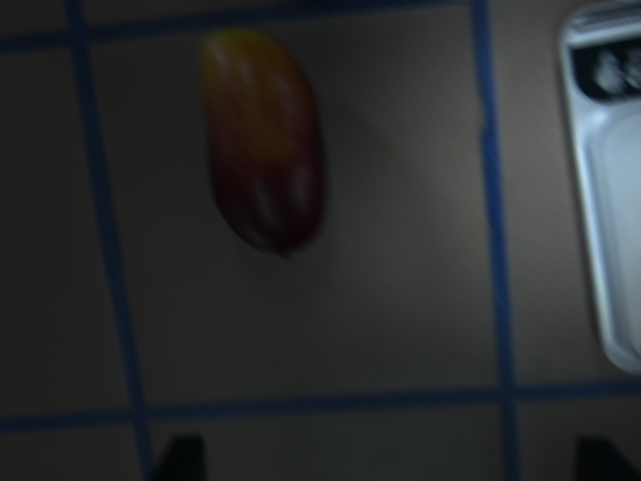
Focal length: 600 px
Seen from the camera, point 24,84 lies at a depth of 14 in.
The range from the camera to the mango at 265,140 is 12 in.
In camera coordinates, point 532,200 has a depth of 14 in.
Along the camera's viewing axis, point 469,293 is 14 in out.
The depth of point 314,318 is 14 in.
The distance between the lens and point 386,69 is 13 in.
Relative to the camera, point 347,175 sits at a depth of 14 in.
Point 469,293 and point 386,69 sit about 5 in from each other.
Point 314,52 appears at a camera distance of 14 in.
